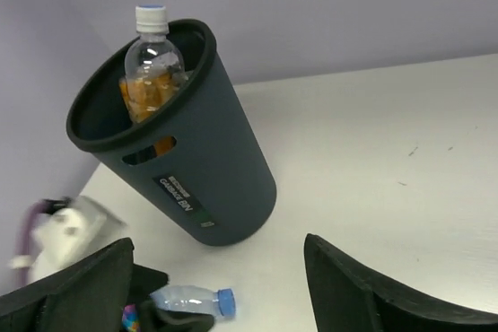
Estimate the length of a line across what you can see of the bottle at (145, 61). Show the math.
True size ≈ 5.9 cm
Opposite edges: (125, 69), (178, 50)
Size in the image = √((178 - 125)² + (69 - 50)²) = 56 px
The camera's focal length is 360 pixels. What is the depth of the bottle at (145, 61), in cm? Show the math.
Distance = focal length × true size / size in the image = 360 × 5.9 / 56 = 37.9 cm
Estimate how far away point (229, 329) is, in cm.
44.1
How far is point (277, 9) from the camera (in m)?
0.60
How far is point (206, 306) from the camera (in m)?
0.45
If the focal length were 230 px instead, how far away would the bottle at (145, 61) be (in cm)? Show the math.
Distance = focal length × true size / size in the image = 230 × 5.9 / 56 = 24.2 cm
